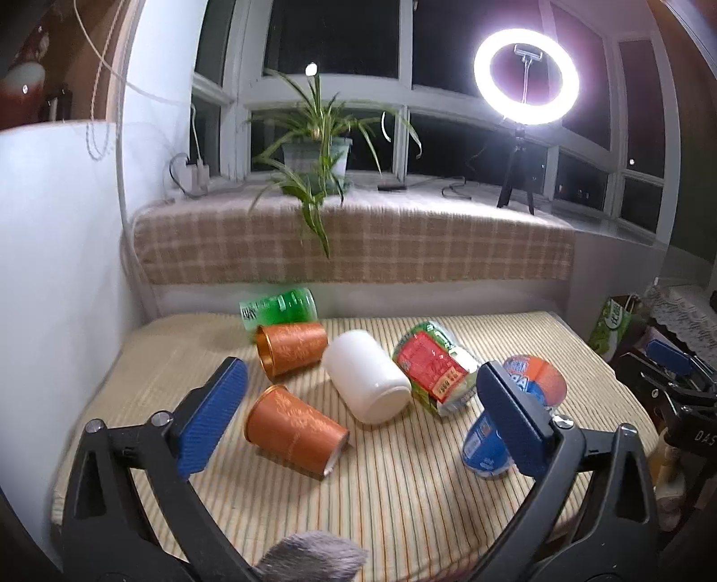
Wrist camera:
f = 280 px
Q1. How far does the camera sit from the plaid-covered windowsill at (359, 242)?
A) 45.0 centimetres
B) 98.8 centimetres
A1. A) 45.0 centimetres

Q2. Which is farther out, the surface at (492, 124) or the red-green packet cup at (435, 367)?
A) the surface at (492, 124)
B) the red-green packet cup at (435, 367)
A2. A) the surface at (492, 124)

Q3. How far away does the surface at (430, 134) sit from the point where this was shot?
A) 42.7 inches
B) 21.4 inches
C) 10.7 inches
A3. A) 42.7 inches

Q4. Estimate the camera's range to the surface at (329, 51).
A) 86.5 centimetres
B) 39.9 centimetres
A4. A) 86.5 centimetres

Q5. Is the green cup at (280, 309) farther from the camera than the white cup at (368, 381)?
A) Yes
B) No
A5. A) Yes

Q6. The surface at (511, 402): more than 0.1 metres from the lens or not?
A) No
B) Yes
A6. A) No

